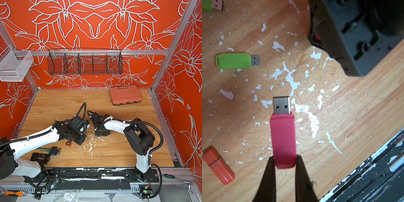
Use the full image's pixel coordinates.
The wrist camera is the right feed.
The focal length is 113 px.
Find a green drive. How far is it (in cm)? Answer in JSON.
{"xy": [233, 60], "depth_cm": 14.8}
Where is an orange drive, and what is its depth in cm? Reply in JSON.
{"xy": [218, 165], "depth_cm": 16.1}
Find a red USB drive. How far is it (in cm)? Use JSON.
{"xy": [283, 140], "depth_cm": 8.3}
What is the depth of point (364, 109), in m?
0.194
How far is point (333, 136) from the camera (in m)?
0.191
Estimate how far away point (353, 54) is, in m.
0.079
